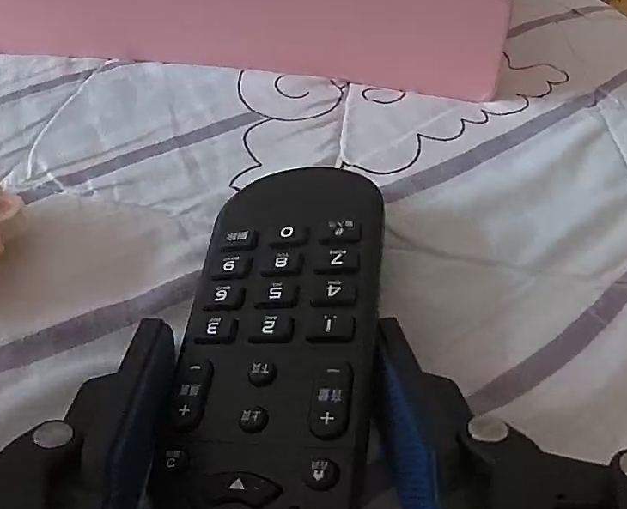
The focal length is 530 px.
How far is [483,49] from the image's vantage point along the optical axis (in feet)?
0.585

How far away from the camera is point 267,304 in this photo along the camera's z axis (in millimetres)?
113

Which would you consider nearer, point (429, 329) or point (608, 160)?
point (429, 329)

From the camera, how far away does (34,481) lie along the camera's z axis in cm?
6.2

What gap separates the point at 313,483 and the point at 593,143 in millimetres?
159

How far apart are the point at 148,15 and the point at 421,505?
199mm

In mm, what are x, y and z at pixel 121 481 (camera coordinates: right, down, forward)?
(-28, 35, 71)

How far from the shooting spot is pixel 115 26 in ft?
0.651

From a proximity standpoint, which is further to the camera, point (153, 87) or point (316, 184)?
point (153, 87)

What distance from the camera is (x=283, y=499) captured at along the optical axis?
8.5 cm

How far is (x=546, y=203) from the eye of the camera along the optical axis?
15.4 cm

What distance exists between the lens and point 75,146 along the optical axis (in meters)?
0.169

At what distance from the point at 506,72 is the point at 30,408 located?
0.698 ft

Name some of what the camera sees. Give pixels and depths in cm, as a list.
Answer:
- matt black plastic remote (266, 412): 9.7 cm

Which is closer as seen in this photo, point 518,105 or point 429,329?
point 429,329

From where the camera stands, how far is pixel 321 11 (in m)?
0.180

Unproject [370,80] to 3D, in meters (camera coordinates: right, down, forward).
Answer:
(0.023, -0.067, 0.197)

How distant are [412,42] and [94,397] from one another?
161mm
